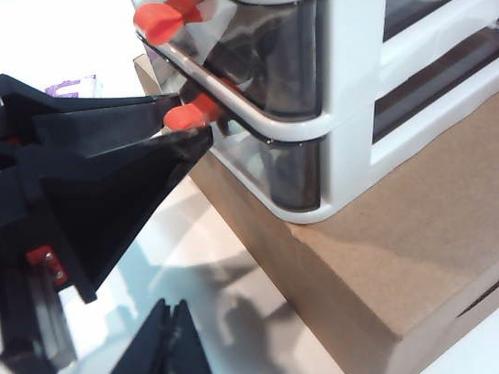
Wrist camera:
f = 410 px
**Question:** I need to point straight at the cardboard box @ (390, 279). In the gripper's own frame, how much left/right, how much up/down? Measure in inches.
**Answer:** 2.9 inches right and 1.5 inches down

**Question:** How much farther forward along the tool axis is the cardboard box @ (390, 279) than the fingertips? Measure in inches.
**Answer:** 1.8 inches

